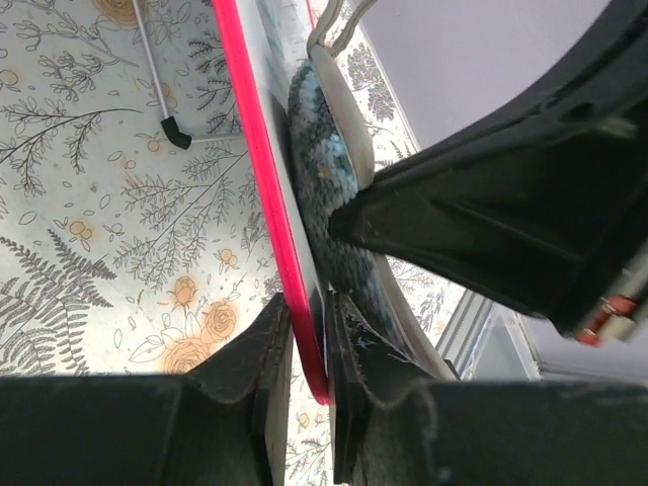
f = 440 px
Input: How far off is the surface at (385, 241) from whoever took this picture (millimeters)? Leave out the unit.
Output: 149
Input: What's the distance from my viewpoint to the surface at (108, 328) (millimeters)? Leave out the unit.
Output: 282
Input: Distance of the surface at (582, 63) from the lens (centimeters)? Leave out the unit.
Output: 13.4
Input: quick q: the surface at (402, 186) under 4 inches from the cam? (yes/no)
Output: no
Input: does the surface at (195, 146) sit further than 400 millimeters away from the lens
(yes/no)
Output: no
